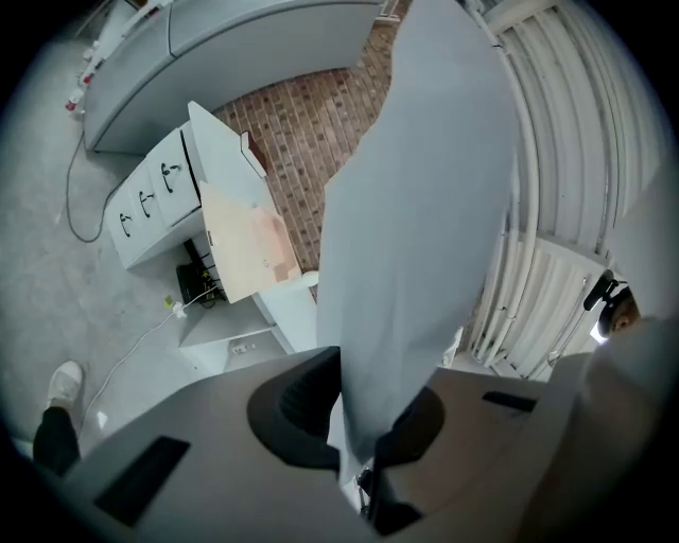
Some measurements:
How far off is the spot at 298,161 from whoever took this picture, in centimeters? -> 99.3 cm, roughly.
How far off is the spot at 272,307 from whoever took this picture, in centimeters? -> 68.7 cm, roughly.
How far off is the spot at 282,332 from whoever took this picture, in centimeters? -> 70.8 cm, roughly.
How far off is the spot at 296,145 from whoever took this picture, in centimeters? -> 94.7 cm, roughly.
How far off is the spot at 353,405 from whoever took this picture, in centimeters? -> 8.7 cm, roughly.
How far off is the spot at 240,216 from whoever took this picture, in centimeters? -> 58.5 cm, roughly.
